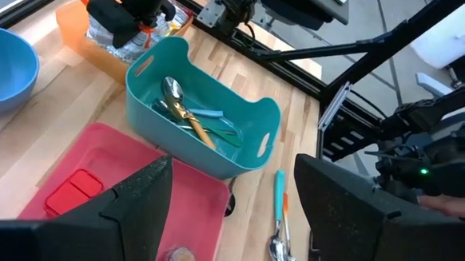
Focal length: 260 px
the depth move for the crinkly packet at (136, 48) to reach the red box at (72, 191), relative to the camera, is closer
Horizontal centring requires the crinkly packet at (136, 48) to move toward the right.
In this shot, the vertical image direction of the red box at (72, 191) with respect to the crinkly packet at (136, 48) is down.
